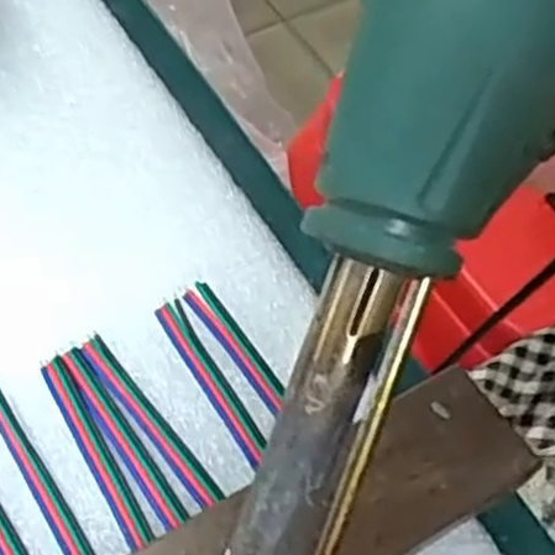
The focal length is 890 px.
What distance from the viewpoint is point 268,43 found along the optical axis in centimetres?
135.2

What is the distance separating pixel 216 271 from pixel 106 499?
7.0 centimetres

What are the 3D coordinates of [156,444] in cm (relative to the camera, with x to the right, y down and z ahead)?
(-3.0, 4.1, 21.6)

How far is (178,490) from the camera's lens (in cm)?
21.0

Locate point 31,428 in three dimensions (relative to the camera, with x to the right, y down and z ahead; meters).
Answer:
(-0.061, 0.037, 0.212)

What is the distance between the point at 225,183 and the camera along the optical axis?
0.26 m

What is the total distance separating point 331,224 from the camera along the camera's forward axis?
146mm

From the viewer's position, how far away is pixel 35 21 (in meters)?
0.29

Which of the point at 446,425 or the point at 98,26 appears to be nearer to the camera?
the point at 446,425

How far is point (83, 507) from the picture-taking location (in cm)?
20.5

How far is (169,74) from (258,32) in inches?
43.81

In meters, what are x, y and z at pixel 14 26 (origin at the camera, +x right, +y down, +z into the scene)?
(-0.086, -0.082, 0.285)

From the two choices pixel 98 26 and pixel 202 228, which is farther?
pixel 98 26

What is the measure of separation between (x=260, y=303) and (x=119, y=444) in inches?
2.13

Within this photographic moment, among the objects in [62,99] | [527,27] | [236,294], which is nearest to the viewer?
[527,27]

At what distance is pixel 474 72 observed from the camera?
14.0cm

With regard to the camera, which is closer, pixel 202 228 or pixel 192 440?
pixel 192 440

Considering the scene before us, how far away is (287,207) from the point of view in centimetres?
27.2

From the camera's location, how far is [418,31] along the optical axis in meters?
0.14

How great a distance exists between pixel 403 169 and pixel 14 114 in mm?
165

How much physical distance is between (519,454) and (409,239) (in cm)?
8.5

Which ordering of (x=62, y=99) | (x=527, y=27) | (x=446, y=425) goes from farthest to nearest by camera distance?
(x=62, y=99), (x=446, y=425), (x=527, y=27)
